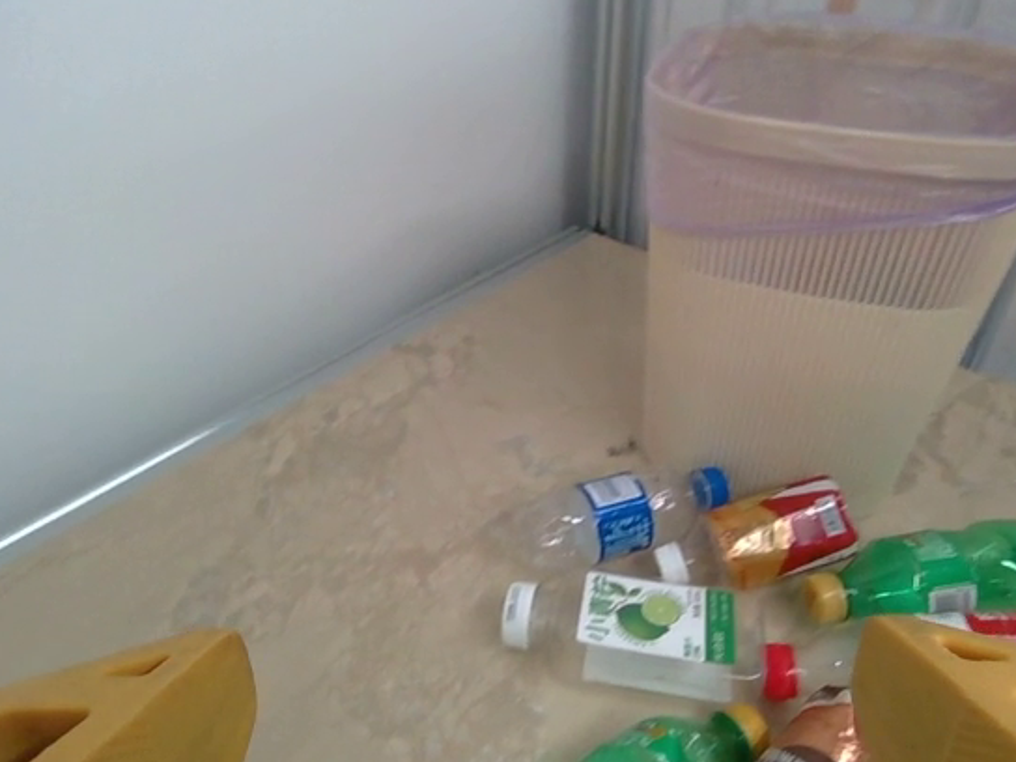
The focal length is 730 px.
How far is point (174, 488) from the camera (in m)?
0.583
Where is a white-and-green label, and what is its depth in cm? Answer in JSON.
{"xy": [645, 626], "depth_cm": 43.6}
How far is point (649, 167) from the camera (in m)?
0.443
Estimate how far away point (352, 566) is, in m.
0.521
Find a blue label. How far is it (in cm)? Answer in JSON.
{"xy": [607, 507], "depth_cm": 49.3}
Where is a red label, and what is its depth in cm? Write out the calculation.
Position in the image: (820, 527)
Edge pixels: (800, 485), (821, 562)
Span in pixels = sqrt((821 - 800)^2 + (562 - 485)^2) = 80 px
True span ≈ 5.2 cm
Distance from the camera = focal length * true span / span in pixels = 730 * 5.2 / 80 = 47.5 cm
